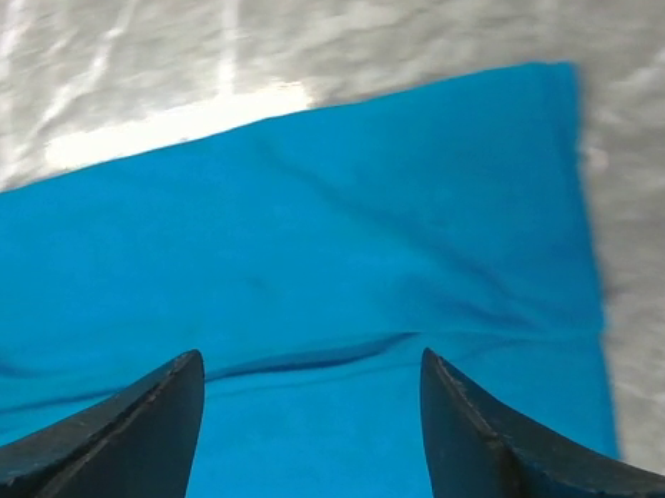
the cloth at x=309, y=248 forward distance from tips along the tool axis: 3.7 in
